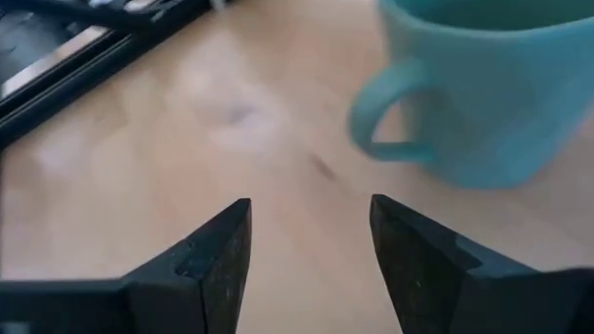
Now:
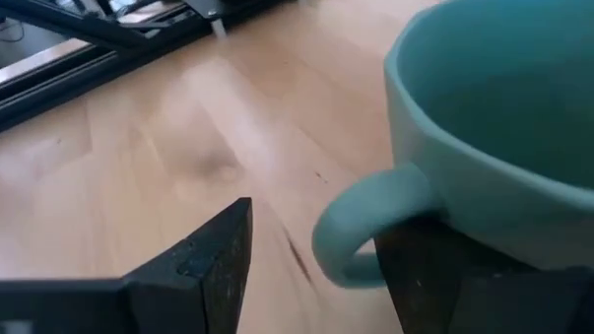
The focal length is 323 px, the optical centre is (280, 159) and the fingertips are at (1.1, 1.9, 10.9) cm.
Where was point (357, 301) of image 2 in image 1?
[386, 170]
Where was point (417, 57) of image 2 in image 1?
out of view
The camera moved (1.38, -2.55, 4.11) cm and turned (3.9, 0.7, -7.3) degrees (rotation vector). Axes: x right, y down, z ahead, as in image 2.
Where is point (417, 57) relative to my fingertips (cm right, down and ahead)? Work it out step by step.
In image 1: out of view, so can't triangulate
Estimated depth: about 10.1 cm
Right of the camera = (x - centre x) * depth / focal length = (417 - 280) * 10.1 / 323 = 4.3 cm
Down from the camera = (y - centre y) * depth / focal length = (57 - 159) * 10.1 / 323 = -3.2 cm
From the fingertips = (right, down, depth) - fingertips = (4.3, -3.2, 10.1) - (1.1, 1.9, 10.9) = (3.2, -5.1, -0.8) cm
Between the fingers? no
